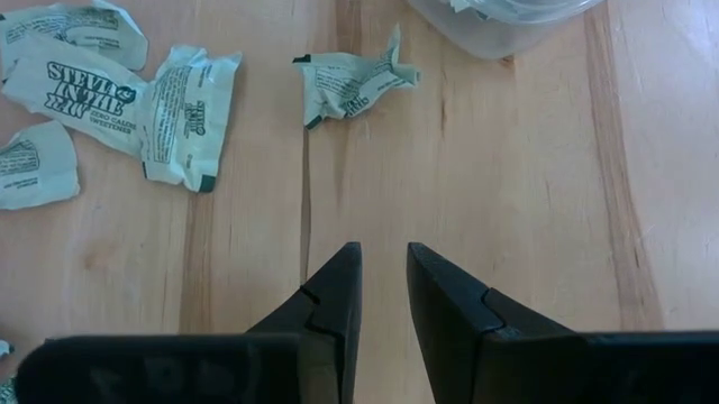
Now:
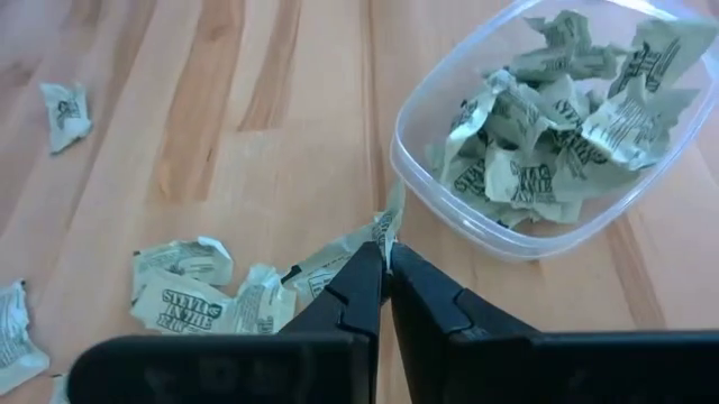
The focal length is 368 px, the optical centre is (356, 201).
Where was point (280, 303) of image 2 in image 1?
[213, 87]
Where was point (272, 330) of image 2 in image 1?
[203, 118]
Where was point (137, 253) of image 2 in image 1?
[2, 18]
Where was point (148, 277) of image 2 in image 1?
[22, 48]
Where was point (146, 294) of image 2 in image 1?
[22, 70]
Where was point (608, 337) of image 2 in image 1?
on the gripper
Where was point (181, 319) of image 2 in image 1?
[79, 101]
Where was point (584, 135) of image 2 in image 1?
out of view
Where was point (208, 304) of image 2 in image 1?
[116, 86]
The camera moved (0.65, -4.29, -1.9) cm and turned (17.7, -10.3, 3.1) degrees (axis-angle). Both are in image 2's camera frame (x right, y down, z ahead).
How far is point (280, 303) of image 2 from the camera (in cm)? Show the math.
In image 1: (213, 87)
Lens distortion: small
Without the rotation = (213, 87) rotated by (-17.7, 10.3, -3.1) degrees = (287, 212)
Shift in y = 212 - 303 = -91 px
Pixels from centre = 212 - 201 = 11 px
Depth = (focal length · move down - pixels from centre · move ahead) / shift = (368 · (-4.29) - 11 · (-1.9)) / (-91) = (-1578.72 - (-20.9)) / (-91) = -1557.82 / (-91) = 17.1 cm
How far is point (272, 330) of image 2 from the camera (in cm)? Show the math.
In image 1: (203, 118)
Lens distortion: small
Without the rotation = (203, 118) rotated by (-17.7, 10.3, -3.1) degrees = (277, 241)
Shift in y = 241 - 330 = -89 px
Pixels from centre = 241 - 201 = 40 px
Depth = (focal length · move down - pixels from centre · move ahead) / shift = (368 · (-4.29) - 40 · (-1.9)) / (-89) = (-1578.72 - (-76)) / (-89) = -1502.72 / (-89) = 16.9 cm
